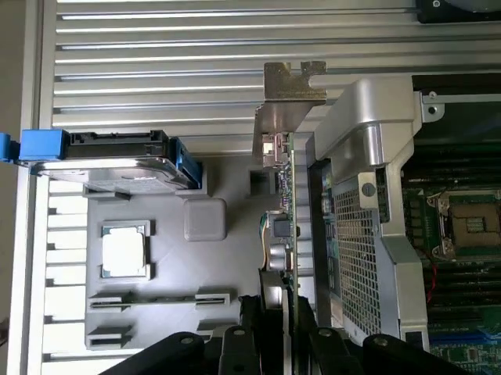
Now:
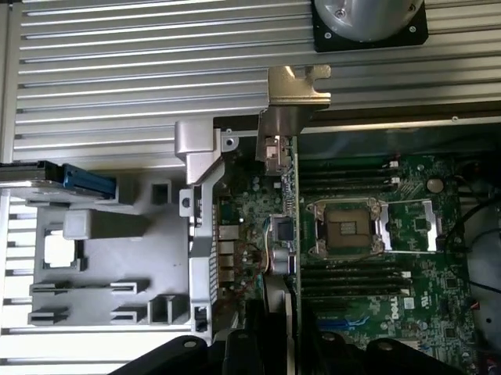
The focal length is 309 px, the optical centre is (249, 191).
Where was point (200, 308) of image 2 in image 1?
[414, 334]
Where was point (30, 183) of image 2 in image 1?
[134, 163]
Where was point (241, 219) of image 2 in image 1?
hidden
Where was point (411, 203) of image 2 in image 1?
out of view
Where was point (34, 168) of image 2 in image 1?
[145, 141]
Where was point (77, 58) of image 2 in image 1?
[132, 16]
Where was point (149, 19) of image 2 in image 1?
out of view
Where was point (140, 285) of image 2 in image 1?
[230, 296]
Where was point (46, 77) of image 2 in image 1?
[93, 38]
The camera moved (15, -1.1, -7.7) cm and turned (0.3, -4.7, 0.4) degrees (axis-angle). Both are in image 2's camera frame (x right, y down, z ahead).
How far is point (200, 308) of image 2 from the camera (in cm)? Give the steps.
Same point in image 1: (414, 334)
Lens distortion: small
Corrected for the turn = (414, 334) rotated by (-0.3, 4.7, -0.4) degrees = (450, 342)
Disparity in x = 450 - 200 = 250 px
Pixels from centre = 450 - 249 = 201 px
Depth = (focal length × move right - pixels from centre × move ahead) / disparity = (309 × 15 - 201 × (-7.7)) / 250 = (4635 - (-1547.7)) / 250 = 6182.7 / 250 = 24.7 cm
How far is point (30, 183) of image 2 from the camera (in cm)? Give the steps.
Same point in image 1: (134, 163)
Lens distortion: small
Corrected for the turn = (134, 163) rotated by (-0.3, 4.7, -0.4) degrees = (162, 166)
Disparity in x = 162 - 30 = 132 px
Pixels from centre = 162 - 249 = -87 px
Depth = (focal length × move right - pixels from centre × move ahead) / disparity = (309 × 15 - (-87) × (-7.7)) / 132 = (4635 - 669.9) / 132 = 3965.1 / 132 = 30.0 cm
